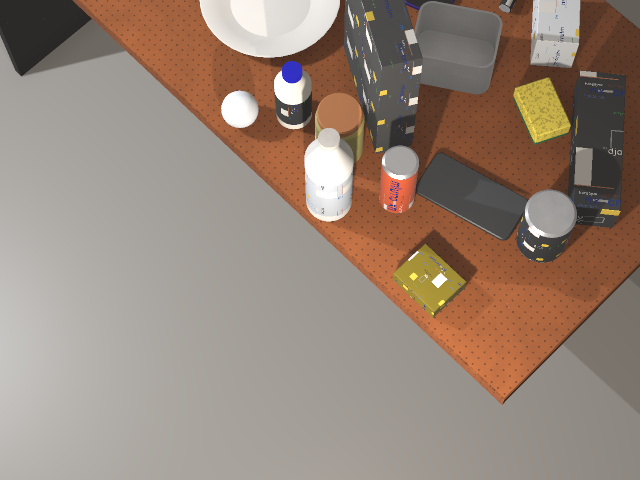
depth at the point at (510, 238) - 2.1 meters
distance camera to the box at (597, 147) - 2.1 meters
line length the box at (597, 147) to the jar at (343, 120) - 0.4 meters
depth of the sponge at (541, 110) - 2.2 meters
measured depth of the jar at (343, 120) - 2.1 meters
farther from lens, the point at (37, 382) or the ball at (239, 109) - the point at (37, 382)
